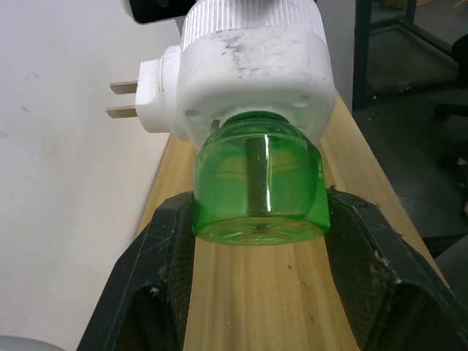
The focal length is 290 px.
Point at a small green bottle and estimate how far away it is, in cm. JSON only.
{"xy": [260, 191], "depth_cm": 7.4}
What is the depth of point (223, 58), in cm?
8.0
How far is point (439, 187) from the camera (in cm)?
92.7
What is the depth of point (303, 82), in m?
0.08
